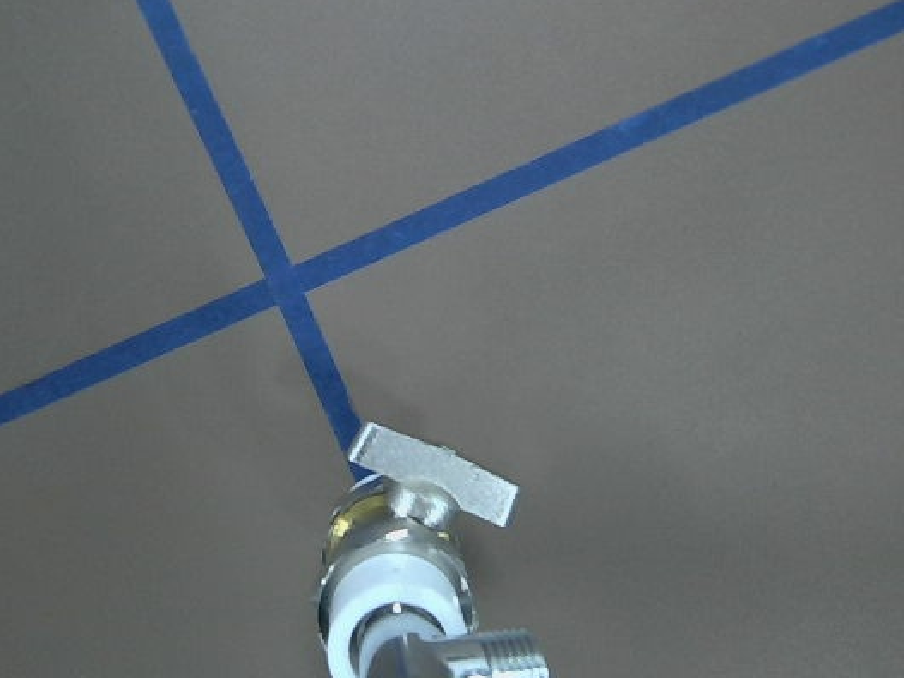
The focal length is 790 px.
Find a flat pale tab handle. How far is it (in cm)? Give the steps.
Position in the image: (433, 479)
Edge pixels: (357, 437), (513, 504)
Span in pixels = √((513 - 357)² + (504 - 437)²) = 170 px
True span ≈ 4.7 cm
Distance = focal length · true span / span in pixels = 790 · 4.7 / 170 = 21.8 cm
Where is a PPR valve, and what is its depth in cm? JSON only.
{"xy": [400, 569], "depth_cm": 19.4}
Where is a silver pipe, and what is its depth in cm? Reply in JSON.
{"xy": [469, 677], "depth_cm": 15.3}
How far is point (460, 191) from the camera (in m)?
0.263
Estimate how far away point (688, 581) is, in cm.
27.3
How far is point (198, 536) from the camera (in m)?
0.276
